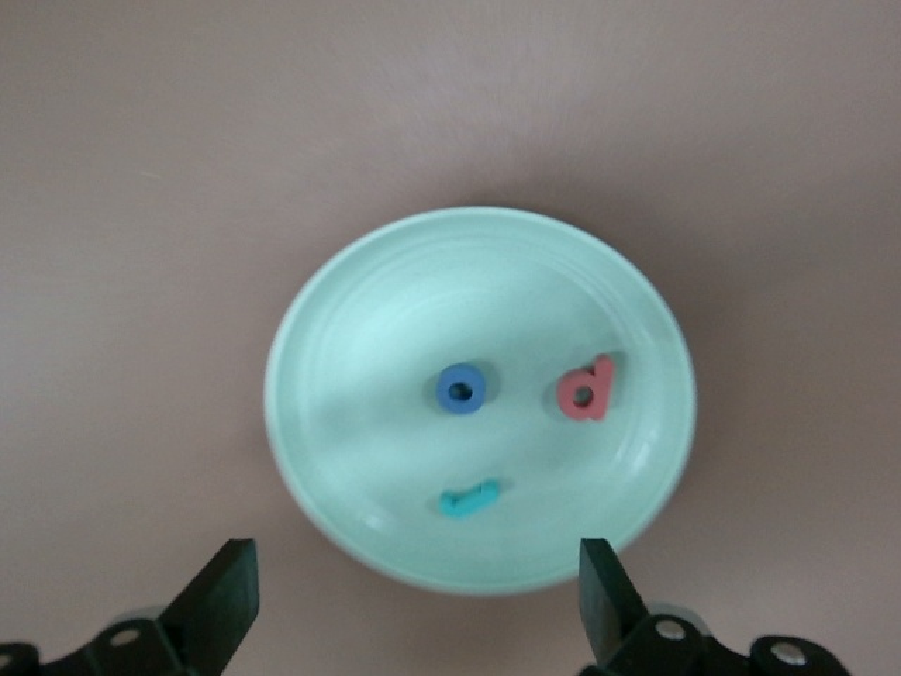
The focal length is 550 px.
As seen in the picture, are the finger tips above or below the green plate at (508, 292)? below
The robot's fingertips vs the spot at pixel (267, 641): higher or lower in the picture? higher
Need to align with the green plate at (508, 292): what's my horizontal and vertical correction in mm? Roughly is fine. right by 35 mm, then up by 78 mm
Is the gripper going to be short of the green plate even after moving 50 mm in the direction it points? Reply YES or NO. YES
